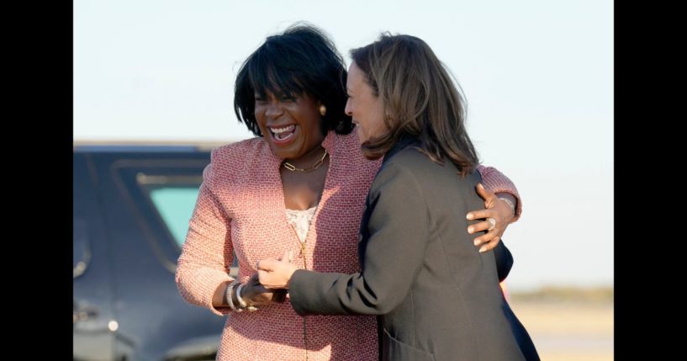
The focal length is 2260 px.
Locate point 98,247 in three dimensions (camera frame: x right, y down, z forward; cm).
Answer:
(-122, 33, 1124)

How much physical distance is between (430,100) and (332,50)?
110 cm

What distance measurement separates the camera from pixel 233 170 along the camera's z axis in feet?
24.3

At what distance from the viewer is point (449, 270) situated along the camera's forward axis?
6.24 m

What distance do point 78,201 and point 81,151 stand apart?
339 mm

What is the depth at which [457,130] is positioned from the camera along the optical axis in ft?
21.5

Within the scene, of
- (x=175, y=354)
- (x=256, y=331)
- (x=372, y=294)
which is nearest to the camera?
(x=372, y=294)

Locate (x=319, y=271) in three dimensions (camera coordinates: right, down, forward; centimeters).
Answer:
(-8, 28, 708)

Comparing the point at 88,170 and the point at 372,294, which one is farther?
the point at 88,170

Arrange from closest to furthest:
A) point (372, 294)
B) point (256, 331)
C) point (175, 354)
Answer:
point (372, 294), point (256, 331), point (175, 354)

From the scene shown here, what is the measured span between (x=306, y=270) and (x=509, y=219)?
0.82m

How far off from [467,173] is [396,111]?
0.29 meters

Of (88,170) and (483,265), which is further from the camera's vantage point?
(88,170)

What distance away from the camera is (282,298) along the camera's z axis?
22.6 feet

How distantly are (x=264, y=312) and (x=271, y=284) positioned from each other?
26.0 inches

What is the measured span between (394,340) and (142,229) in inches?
207

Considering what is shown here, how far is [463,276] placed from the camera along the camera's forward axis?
6284mm

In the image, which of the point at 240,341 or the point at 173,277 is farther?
the point at 173,277

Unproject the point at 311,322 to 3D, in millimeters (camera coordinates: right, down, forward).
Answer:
(-101, 447, 7126)

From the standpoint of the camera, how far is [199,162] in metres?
11.8

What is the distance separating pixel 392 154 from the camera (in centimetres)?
637

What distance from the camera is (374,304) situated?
6.08 metres

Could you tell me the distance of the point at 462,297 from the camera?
20.6 feet
